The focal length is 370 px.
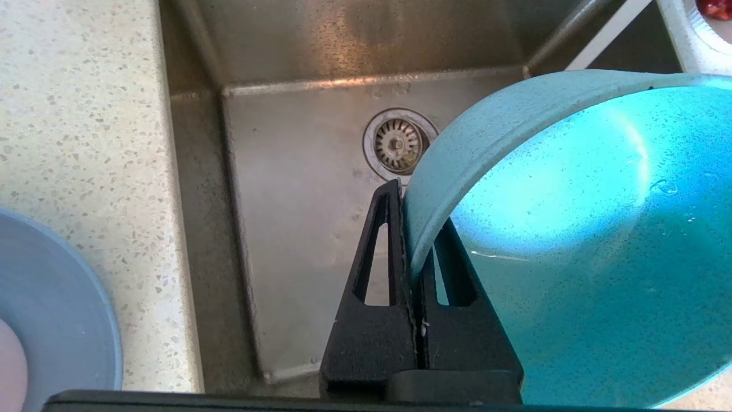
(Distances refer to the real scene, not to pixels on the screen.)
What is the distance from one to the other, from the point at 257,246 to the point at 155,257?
21.3 cm

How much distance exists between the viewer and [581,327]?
5.83 inches

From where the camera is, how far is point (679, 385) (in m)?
0.127

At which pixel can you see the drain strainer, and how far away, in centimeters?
[396, 141], 49.9 centimeters

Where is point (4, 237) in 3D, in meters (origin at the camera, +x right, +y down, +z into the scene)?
(-0.204, 0.015, 0.205)

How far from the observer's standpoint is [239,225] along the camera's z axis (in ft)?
1.444

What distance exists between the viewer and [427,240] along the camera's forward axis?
3.52 inches

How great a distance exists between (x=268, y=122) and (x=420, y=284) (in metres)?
0.410

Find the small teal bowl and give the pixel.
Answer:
(572,229)

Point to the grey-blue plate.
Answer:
(68, 320)

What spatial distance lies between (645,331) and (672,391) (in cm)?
2.0

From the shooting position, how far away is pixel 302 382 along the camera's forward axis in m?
0.419

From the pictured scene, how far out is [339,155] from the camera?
48.3 centimetres

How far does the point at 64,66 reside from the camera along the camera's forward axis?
0.800 ft

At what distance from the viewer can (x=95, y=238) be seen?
221mm

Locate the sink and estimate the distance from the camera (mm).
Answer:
[297,229], 459 mm

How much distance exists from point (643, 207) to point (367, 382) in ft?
0.441

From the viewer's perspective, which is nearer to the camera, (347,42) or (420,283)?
(420,283)

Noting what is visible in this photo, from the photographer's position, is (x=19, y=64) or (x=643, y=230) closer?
(x=643, y=230)

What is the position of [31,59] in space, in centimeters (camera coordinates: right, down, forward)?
(-22.0, -9.9, 24.0)
